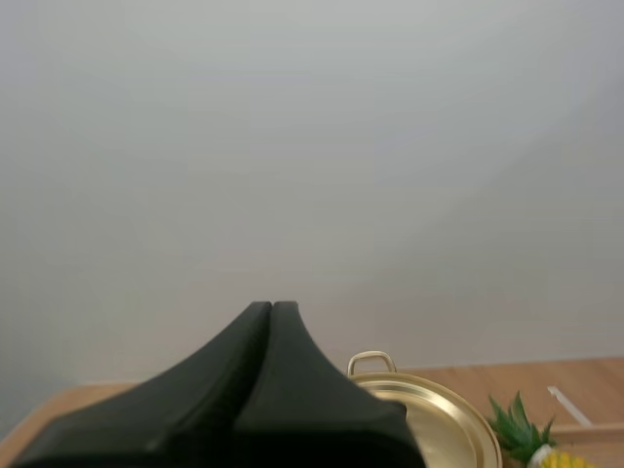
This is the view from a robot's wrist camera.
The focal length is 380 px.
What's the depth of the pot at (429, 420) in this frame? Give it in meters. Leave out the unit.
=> 0.371
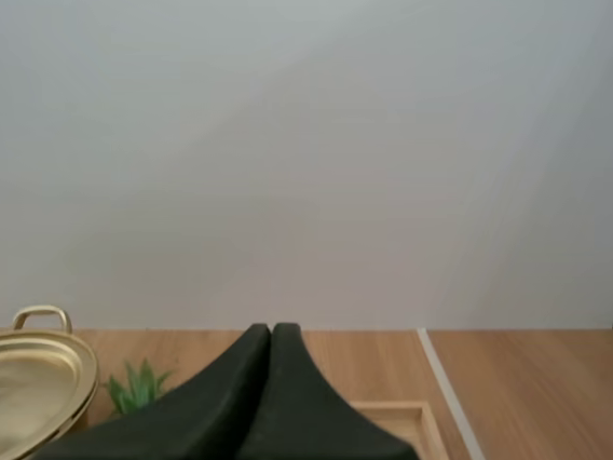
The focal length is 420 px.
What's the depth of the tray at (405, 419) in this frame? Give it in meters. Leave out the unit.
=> 0.398
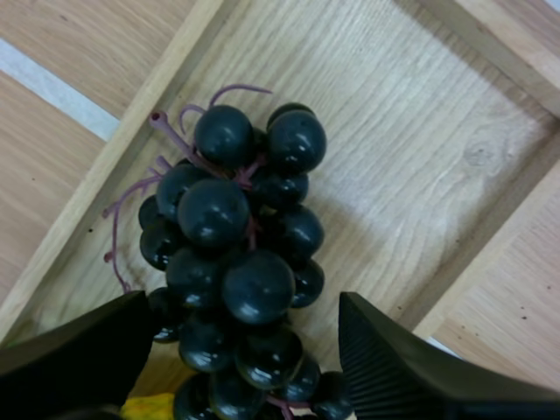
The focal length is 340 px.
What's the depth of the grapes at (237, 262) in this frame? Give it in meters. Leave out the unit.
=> 0.098
